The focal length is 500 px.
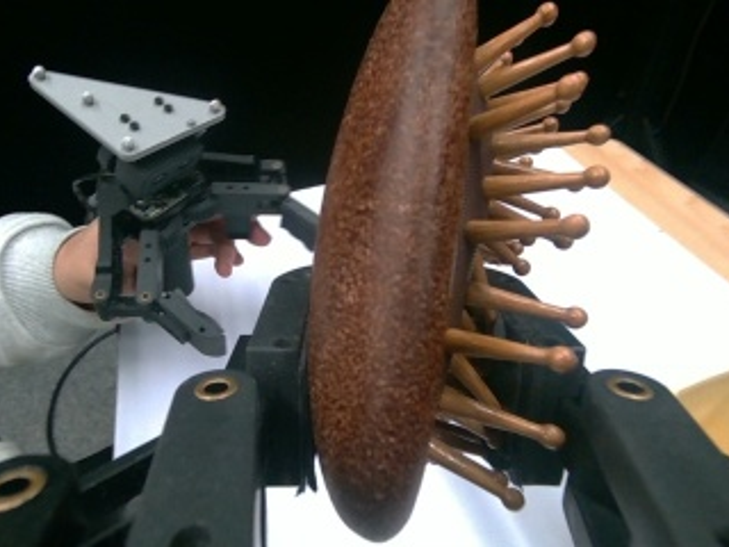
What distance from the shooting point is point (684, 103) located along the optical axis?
52.10 inches

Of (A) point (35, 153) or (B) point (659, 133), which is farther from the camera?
(B) point (659, 133)

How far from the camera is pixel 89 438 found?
1114 millimetres

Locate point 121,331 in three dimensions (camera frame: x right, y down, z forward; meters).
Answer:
(-0.206, 0.049, 0.412)

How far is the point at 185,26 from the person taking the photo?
0.71m

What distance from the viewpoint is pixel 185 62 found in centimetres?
73.9

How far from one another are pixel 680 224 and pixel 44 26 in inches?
31.43

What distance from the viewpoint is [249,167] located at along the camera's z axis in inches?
12.38

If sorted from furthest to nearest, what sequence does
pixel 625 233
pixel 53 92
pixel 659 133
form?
pixel 659 133 → pixel 625 233 → pixel 53 92

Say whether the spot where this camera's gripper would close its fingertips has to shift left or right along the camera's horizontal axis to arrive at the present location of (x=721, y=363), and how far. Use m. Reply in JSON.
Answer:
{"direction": "right", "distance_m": 0.255}

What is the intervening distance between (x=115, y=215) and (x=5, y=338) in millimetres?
155

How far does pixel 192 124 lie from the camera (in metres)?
0.26

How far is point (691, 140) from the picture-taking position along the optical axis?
4.522ft

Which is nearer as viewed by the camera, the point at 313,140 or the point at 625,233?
the point at 625,233

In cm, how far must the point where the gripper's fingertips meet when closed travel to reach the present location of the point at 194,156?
21.4

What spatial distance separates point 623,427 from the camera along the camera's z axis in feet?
0.20

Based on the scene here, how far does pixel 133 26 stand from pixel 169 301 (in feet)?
1.98

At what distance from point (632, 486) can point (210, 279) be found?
43.4cm

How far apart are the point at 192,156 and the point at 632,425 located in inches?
10.72

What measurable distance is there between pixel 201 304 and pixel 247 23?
1.678 ft

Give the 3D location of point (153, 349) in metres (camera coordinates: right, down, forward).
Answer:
(-0.172, 0.062, 0.398)

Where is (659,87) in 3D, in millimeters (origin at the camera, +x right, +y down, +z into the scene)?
(780, -492, 1325)

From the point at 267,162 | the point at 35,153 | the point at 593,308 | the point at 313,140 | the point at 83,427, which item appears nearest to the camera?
the point at 267,162

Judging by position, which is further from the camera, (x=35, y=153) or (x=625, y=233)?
(x=35, y=153)

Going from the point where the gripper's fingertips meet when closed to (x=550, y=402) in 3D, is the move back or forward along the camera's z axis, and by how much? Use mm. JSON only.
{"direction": "back", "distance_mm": 37}

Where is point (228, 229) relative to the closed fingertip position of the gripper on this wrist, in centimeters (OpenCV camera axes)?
(-9.5, -3.6, 21.2)

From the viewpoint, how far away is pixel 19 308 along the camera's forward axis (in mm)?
335
